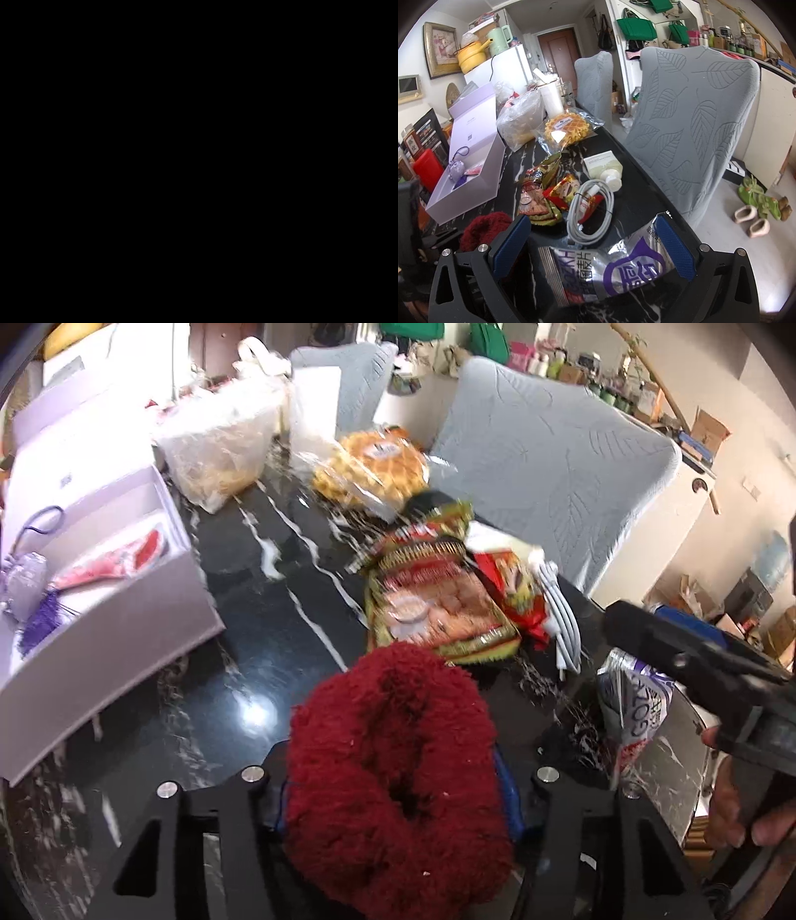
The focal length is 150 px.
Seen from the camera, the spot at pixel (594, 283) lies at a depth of 0.10 meters.
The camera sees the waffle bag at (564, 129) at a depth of 0.28 meters.
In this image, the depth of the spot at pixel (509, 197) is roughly 0.24 meters.
